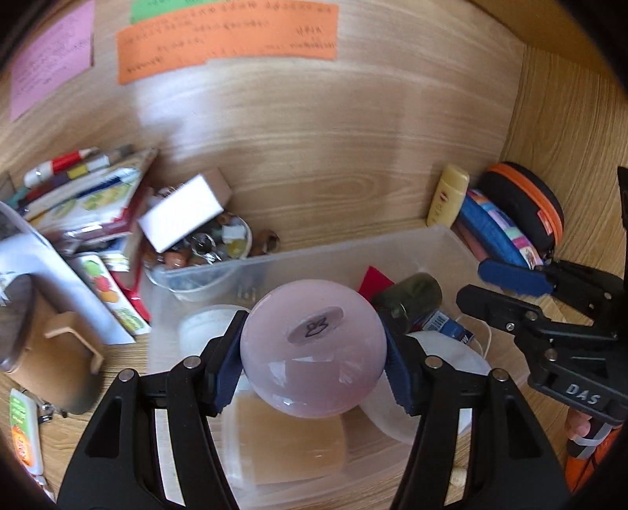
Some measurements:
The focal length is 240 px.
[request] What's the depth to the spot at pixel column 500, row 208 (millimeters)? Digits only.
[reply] 269
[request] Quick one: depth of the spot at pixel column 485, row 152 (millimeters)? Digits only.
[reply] 292
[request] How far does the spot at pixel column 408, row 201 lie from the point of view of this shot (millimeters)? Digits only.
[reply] 323
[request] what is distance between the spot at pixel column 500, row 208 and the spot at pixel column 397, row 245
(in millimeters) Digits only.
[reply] 218
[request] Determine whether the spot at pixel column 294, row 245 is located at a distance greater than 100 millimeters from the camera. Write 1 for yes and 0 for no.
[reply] 1
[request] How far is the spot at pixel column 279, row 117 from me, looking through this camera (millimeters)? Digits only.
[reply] 204
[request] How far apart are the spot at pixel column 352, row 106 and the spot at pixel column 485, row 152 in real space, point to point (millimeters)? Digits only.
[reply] 251
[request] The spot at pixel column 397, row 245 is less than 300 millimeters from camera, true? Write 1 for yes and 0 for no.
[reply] 1
